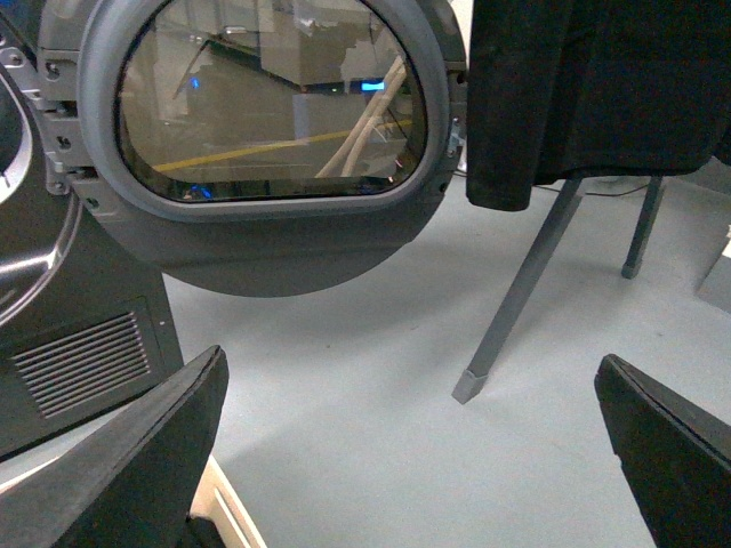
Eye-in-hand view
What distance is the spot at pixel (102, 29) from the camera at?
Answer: 38.4 cm.
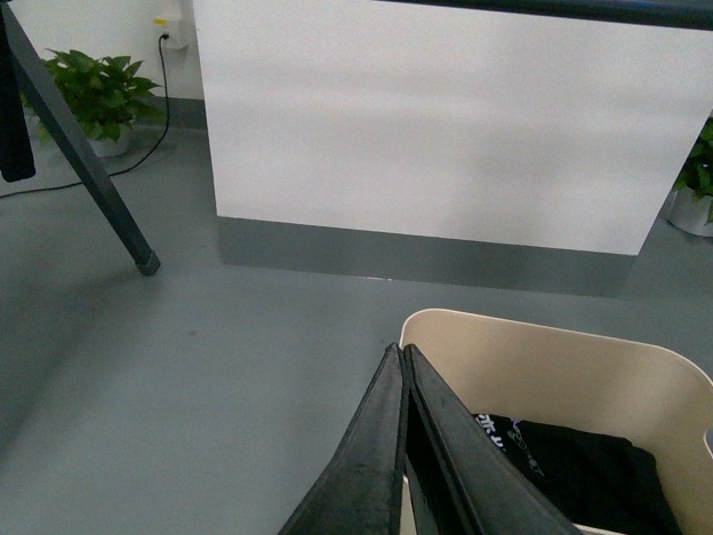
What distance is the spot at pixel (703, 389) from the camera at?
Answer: 52.0 cm.
